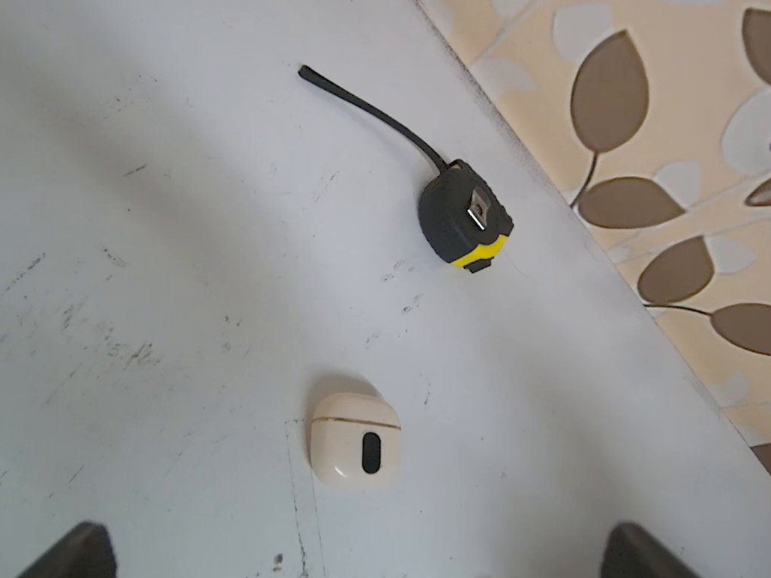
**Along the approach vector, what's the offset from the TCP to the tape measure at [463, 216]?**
275 mm

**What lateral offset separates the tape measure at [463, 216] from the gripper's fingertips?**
75 mm right

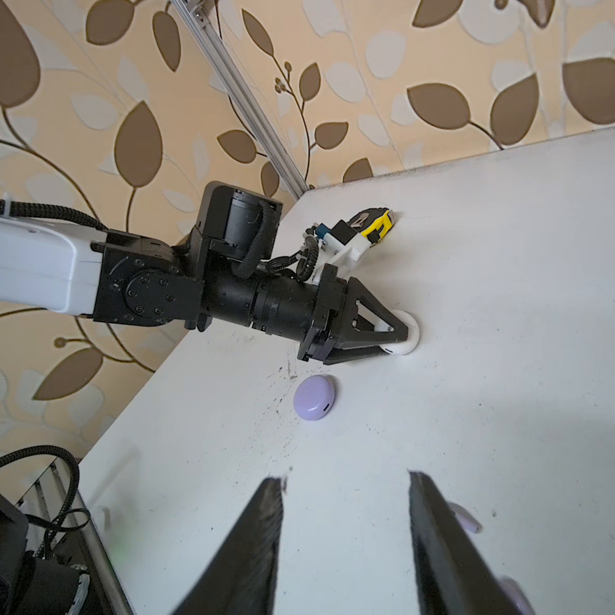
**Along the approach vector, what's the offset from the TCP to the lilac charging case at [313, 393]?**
238 mm

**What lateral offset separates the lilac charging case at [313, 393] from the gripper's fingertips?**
32 mm left

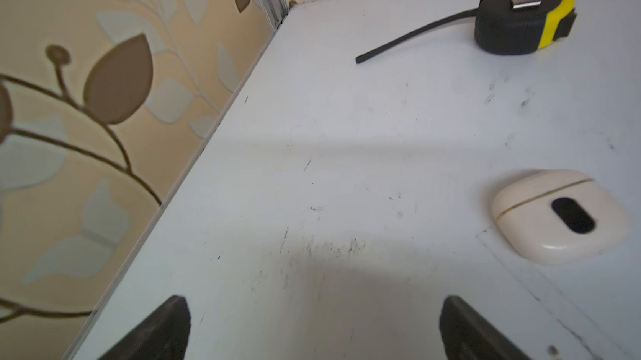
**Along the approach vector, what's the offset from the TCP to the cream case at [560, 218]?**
47 mm

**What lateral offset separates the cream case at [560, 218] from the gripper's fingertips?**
131 mm right

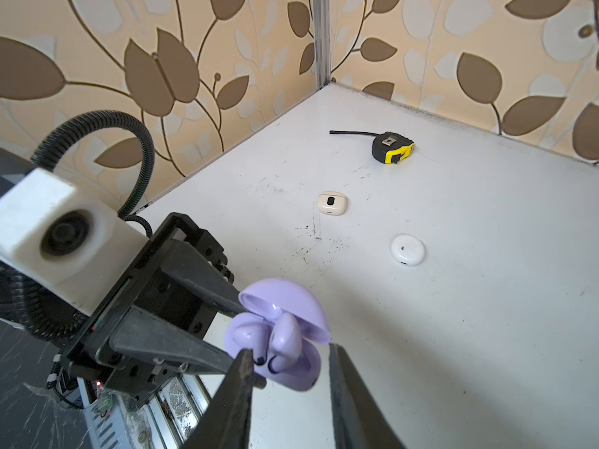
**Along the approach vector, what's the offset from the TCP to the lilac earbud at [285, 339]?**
13 mm

